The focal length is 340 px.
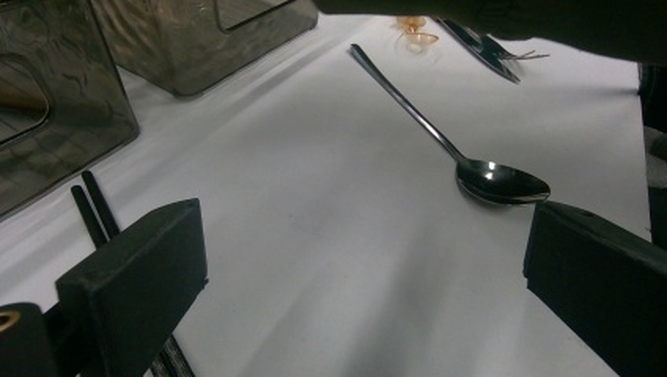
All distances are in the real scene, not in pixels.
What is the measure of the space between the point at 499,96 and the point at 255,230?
210 mm

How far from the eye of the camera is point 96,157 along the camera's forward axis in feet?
0.558

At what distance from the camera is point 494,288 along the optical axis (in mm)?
154

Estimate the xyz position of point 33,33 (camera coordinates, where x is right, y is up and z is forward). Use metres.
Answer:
(-0.110, 0.057, 0.124)

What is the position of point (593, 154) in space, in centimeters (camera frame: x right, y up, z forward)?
(17.4, 2.3, 22.6)

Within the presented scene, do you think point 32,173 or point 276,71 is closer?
point 32,173

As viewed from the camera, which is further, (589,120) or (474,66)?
(474,66)

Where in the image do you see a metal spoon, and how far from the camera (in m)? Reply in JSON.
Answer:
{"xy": [472, 168], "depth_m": 0.192}

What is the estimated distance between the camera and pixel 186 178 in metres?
0.173

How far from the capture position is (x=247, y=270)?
0.476ft

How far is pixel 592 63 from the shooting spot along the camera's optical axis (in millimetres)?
312

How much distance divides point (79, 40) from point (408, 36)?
247 mm

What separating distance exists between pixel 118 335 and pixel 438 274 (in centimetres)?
12.9

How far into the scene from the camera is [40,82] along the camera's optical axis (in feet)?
0.436

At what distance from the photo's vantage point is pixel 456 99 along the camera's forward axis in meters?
0.248

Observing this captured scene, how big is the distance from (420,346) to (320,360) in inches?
1.58

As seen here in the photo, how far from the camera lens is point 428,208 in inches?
7.06

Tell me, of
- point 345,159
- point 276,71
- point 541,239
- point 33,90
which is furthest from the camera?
point 276,71
